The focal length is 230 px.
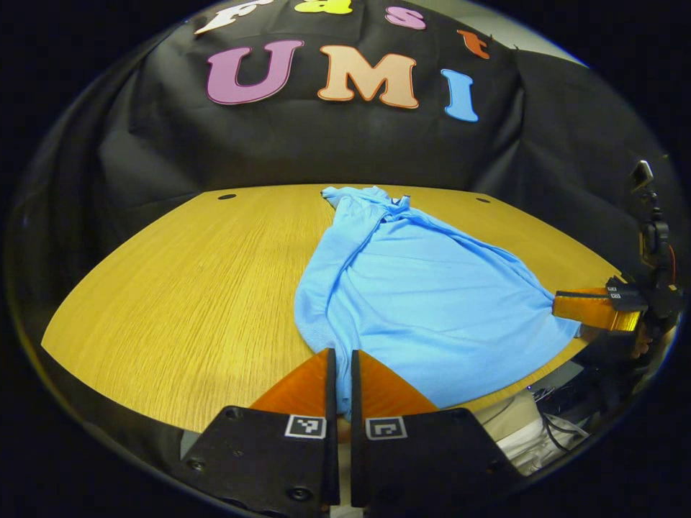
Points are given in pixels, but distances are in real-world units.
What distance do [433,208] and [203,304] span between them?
50.4 cm

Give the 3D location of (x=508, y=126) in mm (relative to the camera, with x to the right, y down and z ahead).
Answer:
(600, -564, 551)

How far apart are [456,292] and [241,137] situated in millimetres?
726

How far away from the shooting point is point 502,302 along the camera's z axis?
19.8 cm

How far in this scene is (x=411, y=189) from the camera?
681mm

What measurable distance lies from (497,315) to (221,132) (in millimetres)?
821

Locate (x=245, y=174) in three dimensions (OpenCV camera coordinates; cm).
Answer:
(-31.7, -30.6, 63.6)

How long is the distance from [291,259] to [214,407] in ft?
0.674

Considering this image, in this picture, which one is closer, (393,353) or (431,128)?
(393,353)

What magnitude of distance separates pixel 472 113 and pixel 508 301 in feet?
2.773

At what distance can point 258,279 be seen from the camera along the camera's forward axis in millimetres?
234

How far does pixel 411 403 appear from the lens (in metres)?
0.080

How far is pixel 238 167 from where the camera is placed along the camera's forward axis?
0.618 m

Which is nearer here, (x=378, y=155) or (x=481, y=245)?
(x=481, y=245)

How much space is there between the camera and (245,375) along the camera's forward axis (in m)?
0.129

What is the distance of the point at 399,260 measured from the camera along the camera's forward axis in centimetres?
27.0

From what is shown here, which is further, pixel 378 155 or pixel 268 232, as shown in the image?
pixel 378 155

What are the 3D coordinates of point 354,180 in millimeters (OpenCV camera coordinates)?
(29, -292, 712)

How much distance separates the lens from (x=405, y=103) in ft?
1.896

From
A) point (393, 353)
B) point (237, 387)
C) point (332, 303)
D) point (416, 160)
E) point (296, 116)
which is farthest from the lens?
point (416, 160)

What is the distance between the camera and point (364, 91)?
0.542 meters

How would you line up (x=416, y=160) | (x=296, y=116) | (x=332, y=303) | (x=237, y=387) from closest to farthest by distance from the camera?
(x=237, y=387) < (x=332, y=303) < (x=296, y=116) < (x=416, y=160)
